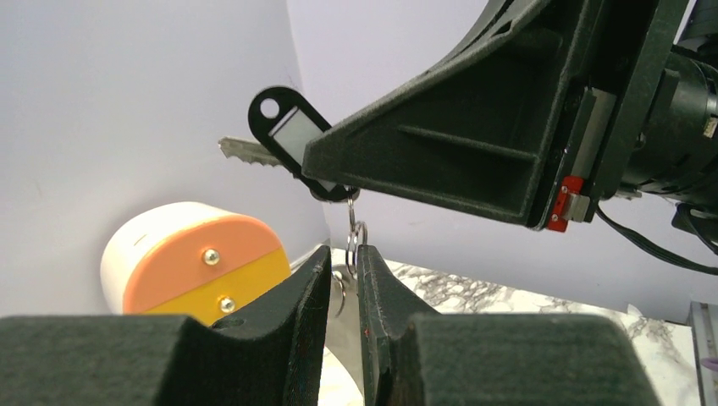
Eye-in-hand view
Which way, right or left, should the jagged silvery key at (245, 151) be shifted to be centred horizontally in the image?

right

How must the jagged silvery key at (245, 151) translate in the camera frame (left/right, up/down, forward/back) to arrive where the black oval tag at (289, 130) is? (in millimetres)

17 right / 7 up / 4 back

